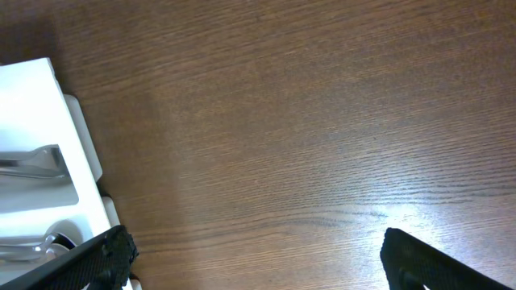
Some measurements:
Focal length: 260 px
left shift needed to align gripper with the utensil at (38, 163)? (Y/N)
Y.
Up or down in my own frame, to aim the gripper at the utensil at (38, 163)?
down
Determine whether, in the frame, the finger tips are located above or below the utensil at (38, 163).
Below.
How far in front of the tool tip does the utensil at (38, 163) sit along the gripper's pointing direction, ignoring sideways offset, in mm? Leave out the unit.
153
